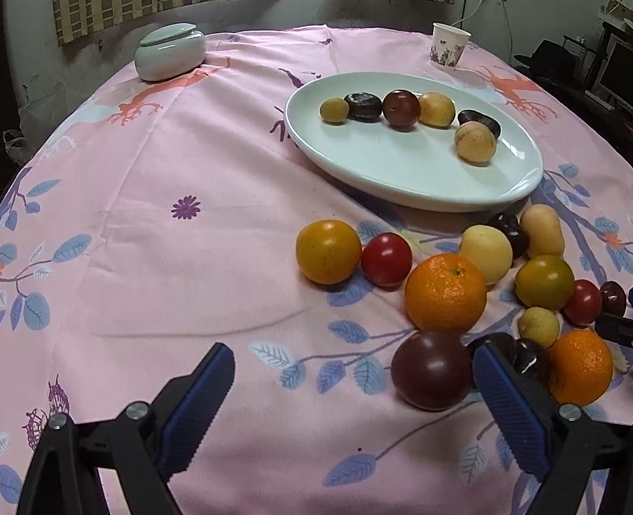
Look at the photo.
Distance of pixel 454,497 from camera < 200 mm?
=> yes
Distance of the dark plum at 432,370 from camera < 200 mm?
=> yes
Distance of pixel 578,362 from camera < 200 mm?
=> yes
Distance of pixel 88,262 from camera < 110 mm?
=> no
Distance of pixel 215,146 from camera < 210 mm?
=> no
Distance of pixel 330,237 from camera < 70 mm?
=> no
